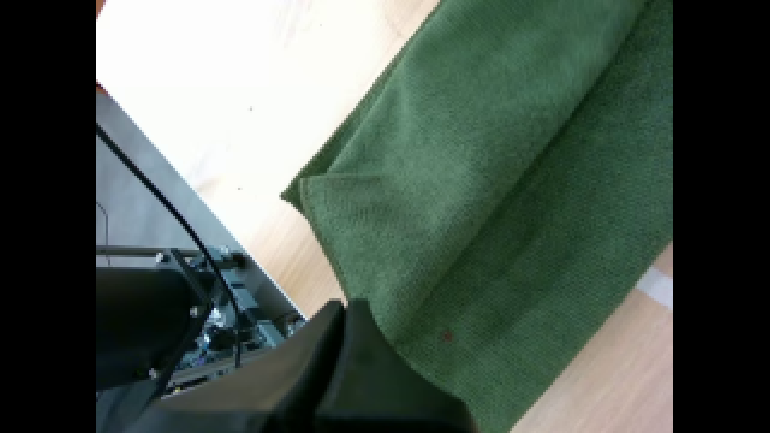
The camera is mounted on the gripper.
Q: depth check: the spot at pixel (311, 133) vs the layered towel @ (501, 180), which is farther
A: the spot at pixel (311, 133)
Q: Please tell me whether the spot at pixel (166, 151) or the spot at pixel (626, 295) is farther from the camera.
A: the spot at pixel (166, 151)
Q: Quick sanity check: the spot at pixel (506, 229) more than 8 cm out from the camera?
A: yes
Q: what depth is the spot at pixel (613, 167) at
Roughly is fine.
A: 16 cm
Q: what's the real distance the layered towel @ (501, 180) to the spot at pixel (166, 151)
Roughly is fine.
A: 32 cm
